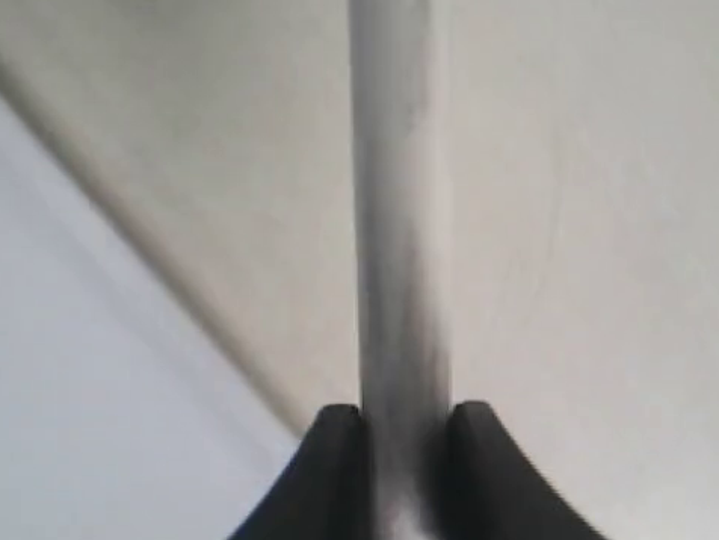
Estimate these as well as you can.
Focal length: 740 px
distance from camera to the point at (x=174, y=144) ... 17.4 centimeters
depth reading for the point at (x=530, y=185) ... 18.0 centimeters
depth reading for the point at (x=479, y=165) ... 17.8 centimeters
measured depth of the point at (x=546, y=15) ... 16.9 centimeters
